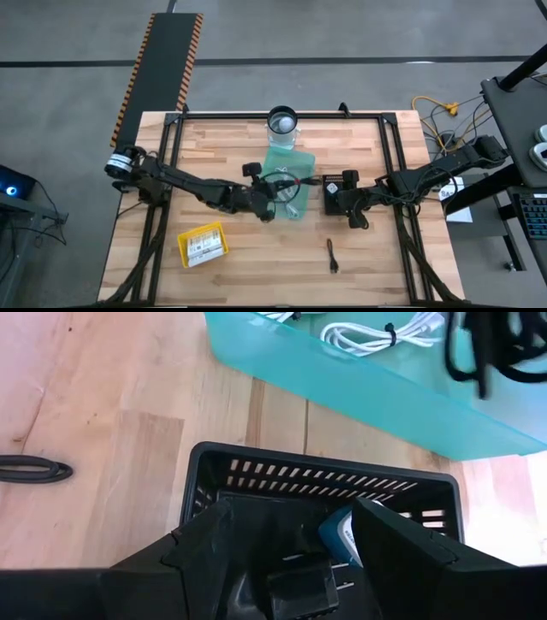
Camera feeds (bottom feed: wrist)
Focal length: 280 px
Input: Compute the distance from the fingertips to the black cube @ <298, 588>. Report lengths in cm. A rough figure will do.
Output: 6 centimetres
